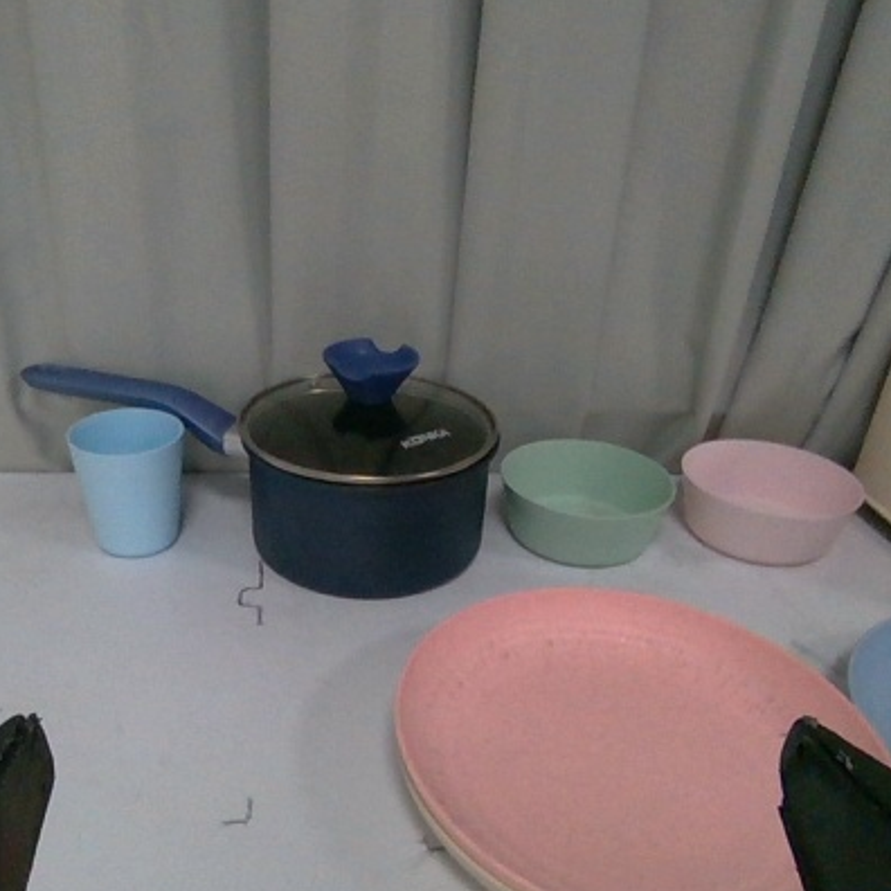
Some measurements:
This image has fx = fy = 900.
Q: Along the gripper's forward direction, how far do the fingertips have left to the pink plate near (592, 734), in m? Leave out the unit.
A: 0.268
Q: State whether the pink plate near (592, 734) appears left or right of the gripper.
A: right
